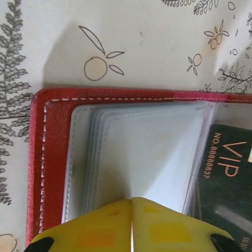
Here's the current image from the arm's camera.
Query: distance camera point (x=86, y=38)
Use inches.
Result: 2.8 inches, roughly.
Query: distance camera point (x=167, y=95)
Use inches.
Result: 3.9 inches, roughly.
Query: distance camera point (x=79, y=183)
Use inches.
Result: 3.2 inches, roughly.
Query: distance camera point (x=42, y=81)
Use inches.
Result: 2.7 inches, roughly.
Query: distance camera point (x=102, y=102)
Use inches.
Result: 3.1 inches, roughly.
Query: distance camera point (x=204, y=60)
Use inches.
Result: 4.3 inches, roughly.
